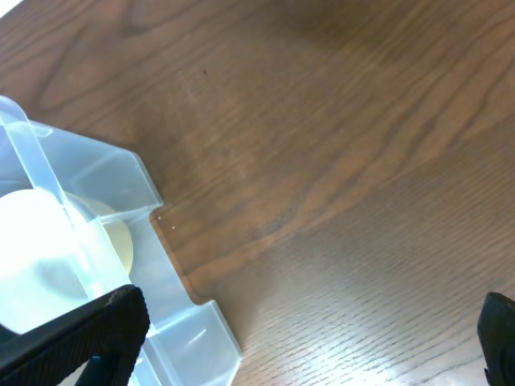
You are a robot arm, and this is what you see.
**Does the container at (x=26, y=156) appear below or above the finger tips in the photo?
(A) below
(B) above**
(B) above

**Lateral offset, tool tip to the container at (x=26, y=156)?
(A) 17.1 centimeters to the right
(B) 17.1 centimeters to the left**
(B) 17.1 centimeters to the left

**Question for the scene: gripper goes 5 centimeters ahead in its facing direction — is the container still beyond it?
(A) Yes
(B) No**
(A) Yes

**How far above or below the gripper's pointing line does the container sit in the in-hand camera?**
0.4 centimeters up

